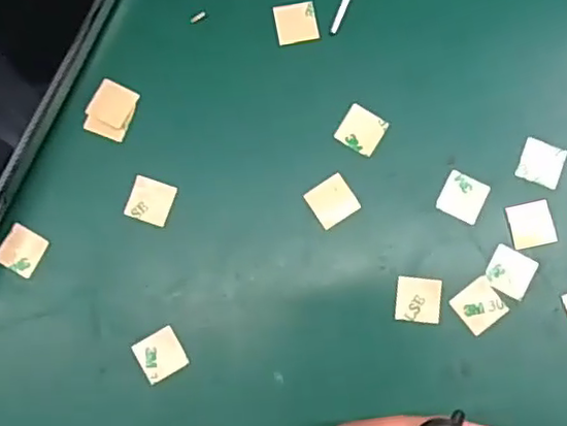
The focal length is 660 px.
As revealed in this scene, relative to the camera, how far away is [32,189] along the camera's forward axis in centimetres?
24.5

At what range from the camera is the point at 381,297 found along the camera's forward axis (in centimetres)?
23.2

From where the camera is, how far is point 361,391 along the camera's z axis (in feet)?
0.744

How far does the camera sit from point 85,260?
24.2 cm

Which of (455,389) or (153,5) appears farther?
(153,5)

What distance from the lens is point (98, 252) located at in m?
0.242

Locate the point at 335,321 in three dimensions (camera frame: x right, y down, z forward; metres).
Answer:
(0.018, 0.038, 0.231)

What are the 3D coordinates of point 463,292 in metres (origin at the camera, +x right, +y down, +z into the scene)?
(0.064, 0.028, 0.230)

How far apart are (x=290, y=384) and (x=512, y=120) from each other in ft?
0.408

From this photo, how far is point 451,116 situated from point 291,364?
0.107m

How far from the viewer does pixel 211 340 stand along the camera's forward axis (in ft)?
0.761

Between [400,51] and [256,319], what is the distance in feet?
0.366

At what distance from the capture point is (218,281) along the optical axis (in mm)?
235

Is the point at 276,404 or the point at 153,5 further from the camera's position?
the point at 153,5

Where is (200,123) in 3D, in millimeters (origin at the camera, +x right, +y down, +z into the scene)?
(-31, -33, 246)

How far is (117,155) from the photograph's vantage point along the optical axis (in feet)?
0.808

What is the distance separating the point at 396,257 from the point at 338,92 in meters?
0.065

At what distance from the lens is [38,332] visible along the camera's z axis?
0.775ft

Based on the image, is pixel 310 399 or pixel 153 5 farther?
pixel 153 5

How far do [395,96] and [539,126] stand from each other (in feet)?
0.176
